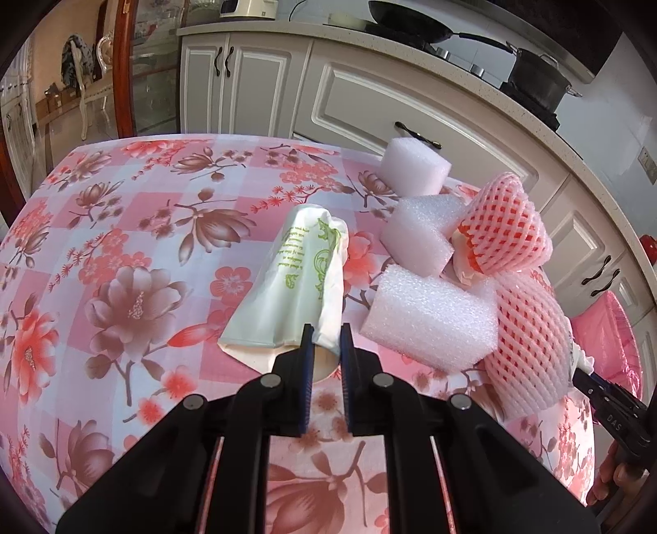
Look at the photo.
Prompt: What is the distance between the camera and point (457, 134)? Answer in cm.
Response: 47.6 cm.

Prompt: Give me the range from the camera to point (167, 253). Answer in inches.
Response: 6.7 in.

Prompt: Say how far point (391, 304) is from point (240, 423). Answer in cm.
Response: 9.9 cm.

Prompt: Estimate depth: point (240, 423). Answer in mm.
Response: 56 mm.

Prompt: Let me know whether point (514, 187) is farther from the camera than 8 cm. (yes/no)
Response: Yes.

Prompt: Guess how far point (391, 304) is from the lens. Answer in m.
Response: 0.133 m.

